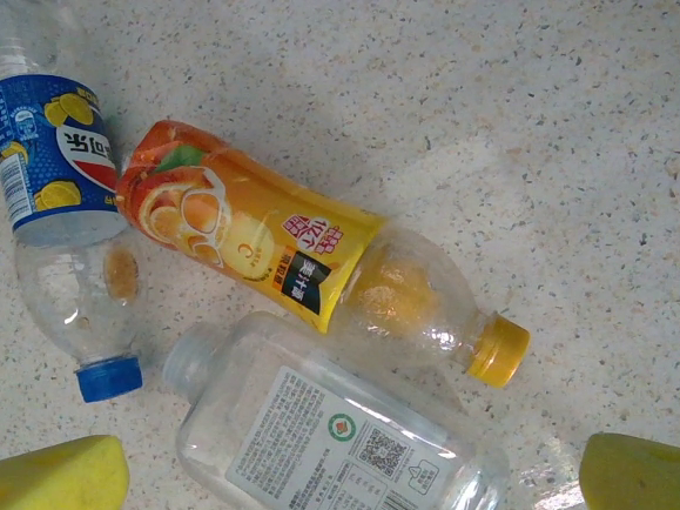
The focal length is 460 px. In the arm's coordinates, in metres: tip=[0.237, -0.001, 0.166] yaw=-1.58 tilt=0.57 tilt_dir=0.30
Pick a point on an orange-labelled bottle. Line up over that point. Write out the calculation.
Orange-labelled bottle: at (249, 229)
Where the gripper would land: (400, 382)
Offset right in the picture ~ -0.064 m
Offset up in the picture ~ 0.069 m
Picture right, in the arm's axes = (cos(yaw), sin(yaw)) = (cos(-1.58), sin(-1.58)) = (-0.009, -1.000)
Picture up, in the arm's axes = (-sin(yaw), cos(yaw)) = (1.000, -0.009)
Move = offset right * picture right + offset up * picture up = -0.064 * (-0.009, -1.000) + 0.069 * (1.000, -0.009) = (0.070, 0.063) m
Target = tip + move = (0.237, -0.001) + (0.070, 0.063) = (0.307, 0.062) m
Length of the move = sqrt(0.070**2 + 0.063**2) = 0.094 m
Lined up before the move (within 0.02 m)? 0.094 >= 0.02, so no
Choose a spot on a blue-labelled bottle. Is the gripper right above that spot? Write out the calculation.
Blue-labelled bottle: at (49, 153)
Where the gripper would land: (400, 382)
Offset right in the picture ~ -0.174 m
Offset up in the picture ~ 0.114 m
Picture right, in the arm's axes = (cos(yaw), sin(yaw)) = (cos(-1.58), sin(-1.58)) = (-0.009, -1.000)
Picture up, in the arm's axes = (-sin(yaw), cos(yaw)) = (1.000, -0.009)
Move = offset right * picture right + offset up * picture up = -0.174 * (-0.009, -1.000) + 0.114 * (1.000, -0.009) = (0.116, 0.173) m
Target = tip + move = (0.237, -0.001) + (0.116, 0.173) = (0.353, 0.172) m
Length of the move = sqrt(0.116**2 + 0.173**2) = 0.208 m
Lined up (within 0.02 m)? 0.208 >= 0.02, so no
